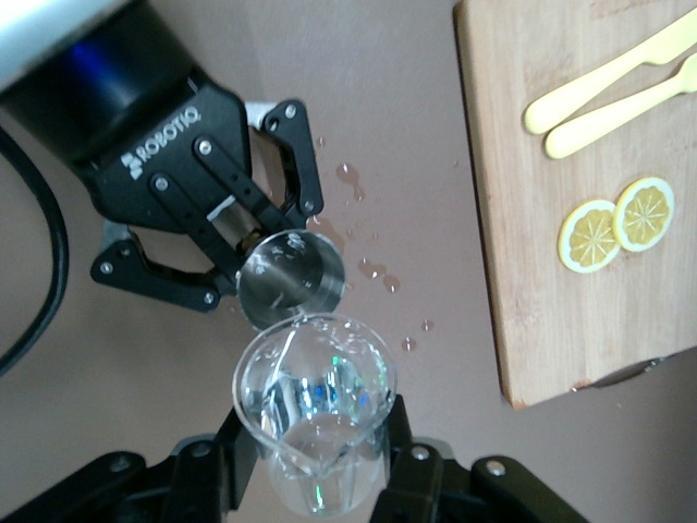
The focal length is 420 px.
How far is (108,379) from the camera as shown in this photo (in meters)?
0.308

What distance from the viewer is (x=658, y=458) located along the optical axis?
467 millimetres

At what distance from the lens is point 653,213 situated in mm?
326

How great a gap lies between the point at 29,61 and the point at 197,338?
0.702 feet

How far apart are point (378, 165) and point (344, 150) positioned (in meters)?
0.026

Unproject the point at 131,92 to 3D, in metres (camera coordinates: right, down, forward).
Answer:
(-0.076, -0.059, 0.144)

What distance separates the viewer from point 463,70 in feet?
0.906

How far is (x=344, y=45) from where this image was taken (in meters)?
0.263

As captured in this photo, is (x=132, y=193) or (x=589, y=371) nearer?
(x=132, y=193)

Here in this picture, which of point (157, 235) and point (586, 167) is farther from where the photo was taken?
point (586, 167)

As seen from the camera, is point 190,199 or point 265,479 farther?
point 265,479

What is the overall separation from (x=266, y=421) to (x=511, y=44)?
26.3 cm

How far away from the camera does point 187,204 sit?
178mm

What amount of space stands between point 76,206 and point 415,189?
224 mm

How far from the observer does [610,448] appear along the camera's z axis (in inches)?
17.53

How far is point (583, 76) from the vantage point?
0.277 m

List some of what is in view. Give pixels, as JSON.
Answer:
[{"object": "clear glass beaker", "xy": [316, 421]}]

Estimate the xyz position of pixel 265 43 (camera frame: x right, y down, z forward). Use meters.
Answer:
(-0.052, -0.134, 0.254)
